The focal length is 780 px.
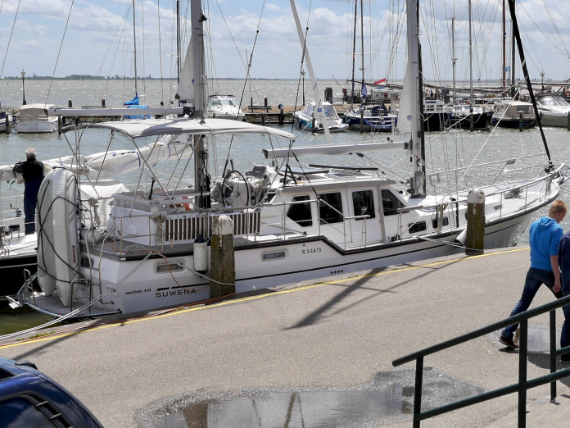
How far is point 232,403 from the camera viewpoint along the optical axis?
8185 mm

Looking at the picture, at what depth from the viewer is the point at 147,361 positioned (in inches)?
382

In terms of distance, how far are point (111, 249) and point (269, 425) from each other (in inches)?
275

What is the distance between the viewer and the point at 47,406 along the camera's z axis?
425 centimetres

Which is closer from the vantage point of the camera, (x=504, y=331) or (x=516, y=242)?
(x=504, y=331)

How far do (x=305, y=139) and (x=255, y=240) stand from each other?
4813cm

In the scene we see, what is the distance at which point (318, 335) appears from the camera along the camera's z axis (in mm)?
10323

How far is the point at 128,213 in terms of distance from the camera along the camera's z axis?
46.5ft

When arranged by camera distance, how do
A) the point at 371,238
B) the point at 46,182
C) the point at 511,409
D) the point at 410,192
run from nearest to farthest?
the point at 511,409 < the point at 46,182 < the point at 371,238 < the point at 410,192

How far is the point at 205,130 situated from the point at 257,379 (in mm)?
5973

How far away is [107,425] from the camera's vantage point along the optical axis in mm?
7767

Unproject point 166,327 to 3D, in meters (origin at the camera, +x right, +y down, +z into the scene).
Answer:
(-1.66, 1.60, 11.30)

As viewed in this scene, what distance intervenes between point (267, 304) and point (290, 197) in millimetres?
3716

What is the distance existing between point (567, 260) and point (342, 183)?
7.92 m

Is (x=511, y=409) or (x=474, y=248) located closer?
(x=511, y=409)

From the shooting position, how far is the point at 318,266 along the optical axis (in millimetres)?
14985

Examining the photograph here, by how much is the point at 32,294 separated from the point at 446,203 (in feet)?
28.1

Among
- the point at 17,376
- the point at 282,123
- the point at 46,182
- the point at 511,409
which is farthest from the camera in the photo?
the point at 282,123

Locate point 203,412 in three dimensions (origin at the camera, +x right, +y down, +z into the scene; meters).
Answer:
(-0.81, 1.98, 8.02)

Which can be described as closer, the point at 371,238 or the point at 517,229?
the point at 371,238

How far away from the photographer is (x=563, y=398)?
6.77 metres

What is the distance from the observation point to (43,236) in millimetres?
13797

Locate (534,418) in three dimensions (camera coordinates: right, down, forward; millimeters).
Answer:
(2002, 1638, 6244)
